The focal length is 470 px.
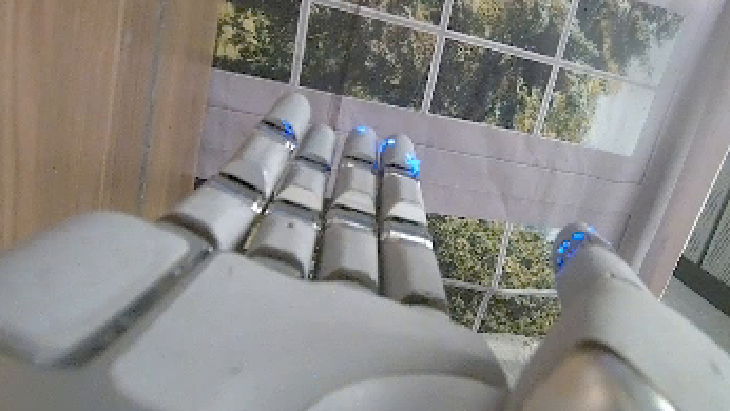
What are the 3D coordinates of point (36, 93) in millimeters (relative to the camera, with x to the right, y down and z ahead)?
(-151, -49, 241)

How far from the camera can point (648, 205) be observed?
801 mm

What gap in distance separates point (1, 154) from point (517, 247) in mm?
737

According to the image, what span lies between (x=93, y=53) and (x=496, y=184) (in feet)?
2.000

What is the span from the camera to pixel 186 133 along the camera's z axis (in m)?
0.581

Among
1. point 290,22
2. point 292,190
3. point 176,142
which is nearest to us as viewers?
point 292,190

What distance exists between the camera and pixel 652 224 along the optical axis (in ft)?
2.646

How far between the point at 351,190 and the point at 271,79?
1.886 ft

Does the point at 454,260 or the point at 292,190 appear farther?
the point at 454,260

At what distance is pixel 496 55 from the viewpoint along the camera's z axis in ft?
2.258

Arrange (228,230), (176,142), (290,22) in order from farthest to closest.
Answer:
1. (290,22)
2. (176,142)
3. (228,230)

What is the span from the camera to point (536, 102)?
72.1 cm

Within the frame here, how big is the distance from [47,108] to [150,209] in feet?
0.811

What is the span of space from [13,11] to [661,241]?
0.931 m

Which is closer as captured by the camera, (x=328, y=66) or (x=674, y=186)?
(x=328, y=66)

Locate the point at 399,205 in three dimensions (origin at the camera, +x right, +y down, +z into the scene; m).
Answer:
(0.010, 0.000, 0.132)

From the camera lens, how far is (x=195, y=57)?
55.2 centimetres

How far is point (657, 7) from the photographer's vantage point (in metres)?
0.675

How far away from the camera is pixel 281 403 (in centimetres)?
6.4

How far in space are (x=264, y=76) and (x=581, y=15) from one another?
1.577 ft

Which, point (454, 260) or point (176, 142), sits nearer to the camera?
point (176, 142)

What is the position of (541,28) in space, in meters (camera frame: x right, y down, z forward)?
(0.271, -0.251, 0.678)

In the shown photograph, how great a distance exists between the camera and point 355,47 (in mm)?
666
